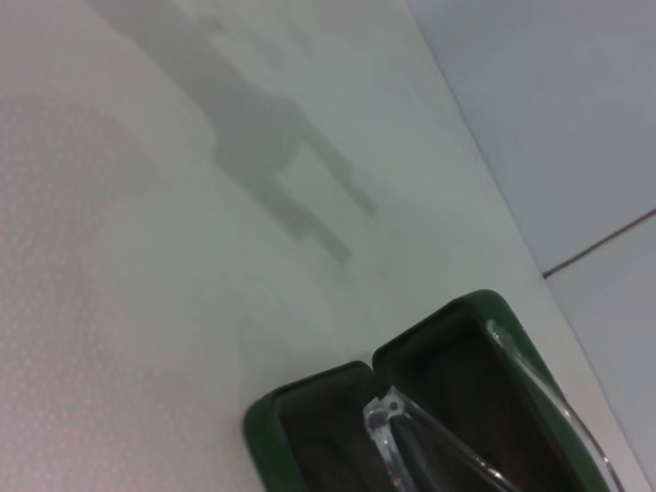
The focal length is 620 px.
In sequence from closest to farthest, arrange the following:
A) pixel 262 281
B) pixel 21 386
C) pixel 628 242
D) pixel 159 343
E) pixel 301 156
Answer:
pixel 21 386, pixel 159 343, pixel 262 281, pixel 301 156, pixel 628 242

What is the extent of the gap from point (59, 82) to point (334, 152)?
7.04 inches

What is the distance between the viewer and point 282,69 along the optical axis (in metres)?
0.409

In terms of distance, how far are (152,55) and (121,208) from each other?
108mm

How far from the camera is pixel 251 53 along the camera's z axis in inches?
15.44

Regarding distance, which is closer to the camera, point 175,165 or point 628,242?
point 175,165

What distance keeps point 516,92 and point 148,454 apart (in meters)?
0.482

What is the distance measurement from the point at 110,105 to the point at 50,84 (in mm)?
25

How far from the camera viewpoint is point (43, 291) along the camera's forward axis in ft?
0.660

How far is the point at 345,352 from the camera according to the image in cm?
29.3

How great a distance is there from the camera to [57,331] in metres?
0.197

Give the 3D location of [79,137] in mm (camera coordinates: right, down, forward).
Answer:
(-101, -44, 248)

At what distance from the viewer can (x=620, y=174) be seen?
492mm

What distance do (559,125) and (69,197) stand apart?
0.429 m

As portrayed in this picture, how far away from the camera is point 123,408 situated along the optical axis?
0.650ft

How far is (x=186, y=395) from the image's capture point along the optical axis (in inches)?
8.55

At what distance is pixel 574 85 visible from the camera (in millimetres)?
530

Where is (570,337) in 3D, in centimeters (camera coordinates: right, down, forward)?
(18.7, 7.1, 49.7)

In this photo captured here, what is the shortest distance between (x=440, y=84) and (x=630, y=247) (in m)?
0.249

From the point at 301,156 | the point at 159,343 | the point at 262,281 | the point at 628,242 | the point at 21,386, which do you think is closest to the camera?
the point at 21,386

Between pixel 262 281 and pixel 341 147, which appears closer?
pixel 262 281

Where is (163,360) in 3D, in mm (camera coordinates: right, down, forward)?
(-60, 39, 218)

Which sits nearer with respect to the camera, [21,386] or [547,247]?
[21,386]
